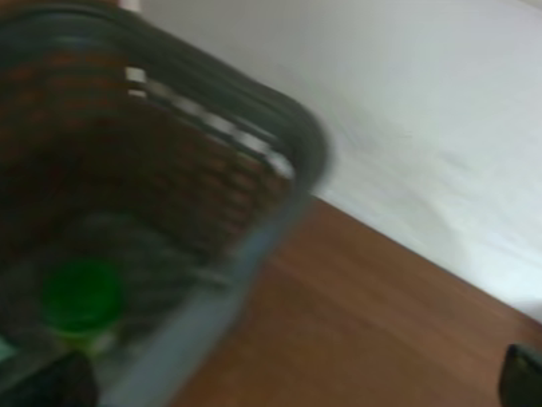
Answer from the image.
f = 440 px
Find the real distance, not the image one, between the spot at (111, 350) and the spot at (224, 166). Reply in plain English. About 8.8 inches apart.
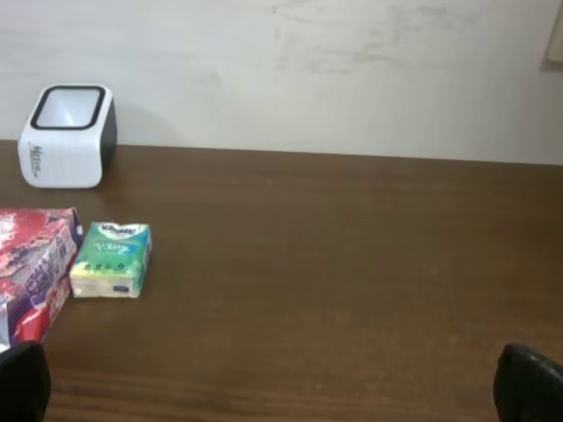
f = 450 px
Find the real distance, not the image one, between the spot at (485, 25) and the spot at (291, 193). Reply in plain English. About 12.8 inches apart.
